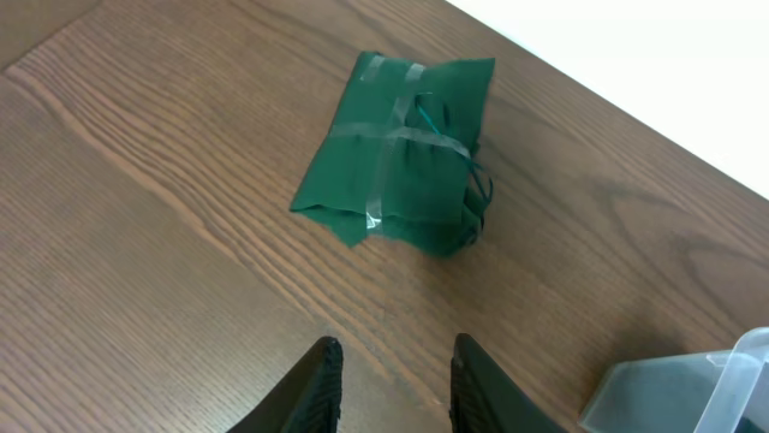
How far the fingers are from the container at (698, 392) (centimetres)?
21.7 cm
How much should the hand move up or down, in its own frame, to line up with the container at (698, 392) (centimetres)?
10.8 cm down
